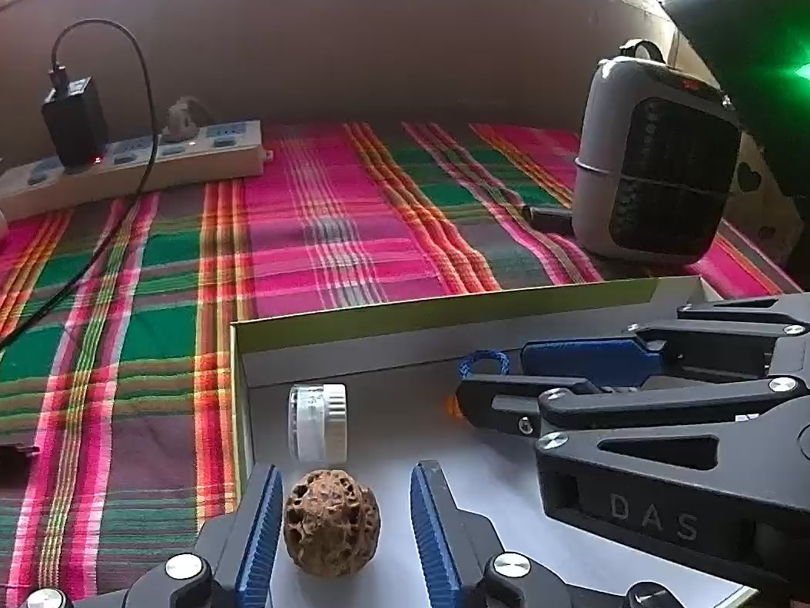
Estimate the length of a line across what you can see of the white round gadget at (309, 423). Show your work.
Physical size ≈ 1.9 cm
Edge pixels: (288, 423), (346, 423)
Size in the image = 346 - 288 = 58 px
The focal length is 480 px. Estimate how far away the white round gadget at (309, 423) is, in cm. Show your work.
Depth = focal length * physical size / size in the image = 480 * 1.9 / 58 = 15.7 cm
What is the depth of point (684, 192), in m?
0.225
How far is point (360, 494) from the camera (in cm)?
13.0
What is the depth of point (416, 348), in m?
0.194
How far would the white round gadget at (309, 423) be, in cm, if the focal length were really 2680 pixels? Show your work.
Depth = focal length * physical size / size in the image = 2680 * 1.9 / 58 = 87.8 cm
